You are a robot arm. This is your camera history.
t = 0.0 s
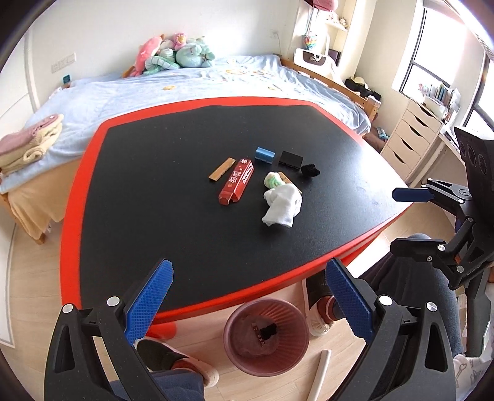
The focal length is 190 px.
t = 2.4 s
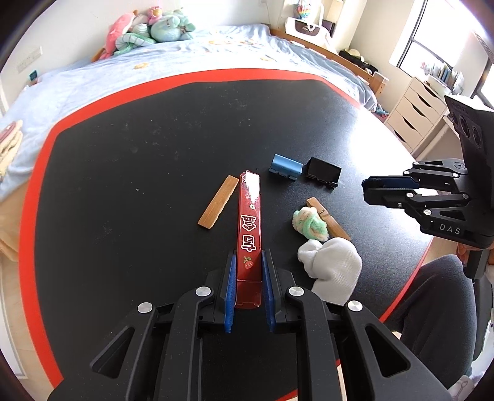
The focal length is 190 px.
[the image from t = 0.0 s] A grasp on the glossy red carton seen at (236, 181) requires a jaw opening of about 27 mm.
